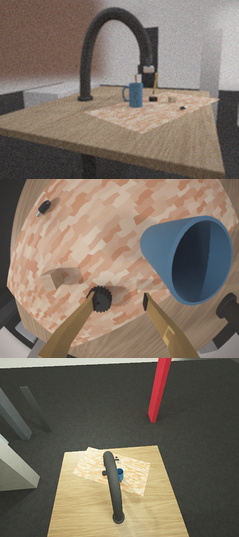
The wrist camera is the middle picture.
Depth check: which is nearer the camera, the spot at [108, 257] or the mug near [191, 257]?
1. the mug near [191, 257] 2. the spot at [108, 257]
1. the mug near [191, 257]

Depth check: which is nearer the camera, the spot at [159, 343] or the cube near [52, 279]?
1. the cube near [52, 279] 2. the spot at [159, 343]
1. the cube near [52, 279]

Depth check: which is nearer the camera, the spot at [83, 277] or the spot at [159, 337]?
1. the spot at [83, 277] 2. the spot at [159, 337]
1. the spot at [83, 277]

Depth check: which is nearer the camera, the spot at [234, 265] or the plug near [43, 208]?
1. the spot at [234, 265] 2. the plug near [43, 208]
2. the plug near [43, 208]

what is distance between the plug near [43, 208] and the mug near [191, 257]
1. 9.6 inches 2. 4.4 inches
1. 9.6 inches

